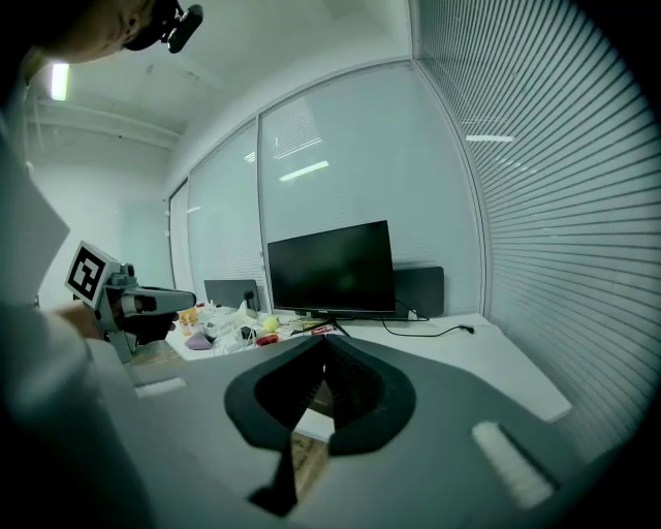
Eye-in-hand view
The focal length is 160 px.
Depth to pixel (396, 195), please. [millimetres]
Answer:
737 millimetres
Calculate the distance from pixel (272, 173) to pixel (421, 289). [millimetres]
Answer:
1192 millimetres
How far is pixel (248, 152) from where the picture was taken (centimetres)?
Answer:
107.0 centimetres
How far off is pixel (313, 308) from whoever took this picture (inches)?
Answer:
30.2 inches
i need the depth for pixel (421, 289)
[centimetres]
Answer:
68.5 centimetres
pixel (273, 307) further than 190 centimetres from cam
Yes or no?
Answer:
no
